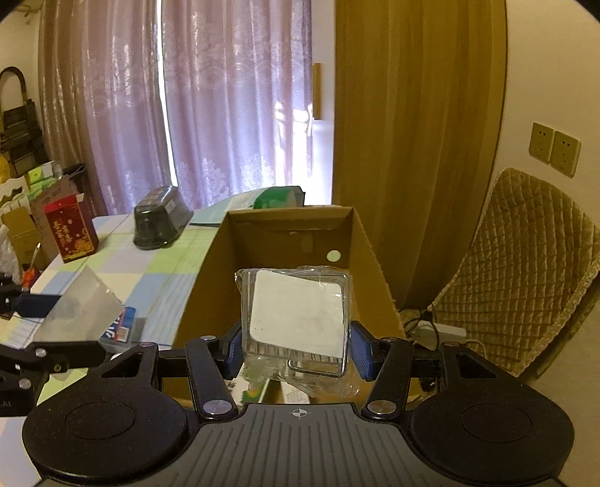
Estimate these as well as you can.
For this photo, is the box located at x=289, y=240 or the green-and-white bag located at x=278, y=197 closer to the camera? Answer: the box
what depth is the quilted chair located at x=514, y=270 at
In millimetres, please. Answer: 533 mm
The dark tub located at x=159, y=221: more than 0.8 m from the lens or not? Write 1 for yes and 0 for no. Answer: 0
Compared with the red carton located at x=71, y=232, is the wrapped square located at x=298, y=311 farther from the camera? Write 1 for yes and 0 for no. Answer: 0
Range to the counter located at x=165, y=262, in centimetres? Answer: 54.9 cm
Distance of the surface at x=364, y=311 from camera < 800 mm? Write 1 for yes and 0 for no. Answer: 1
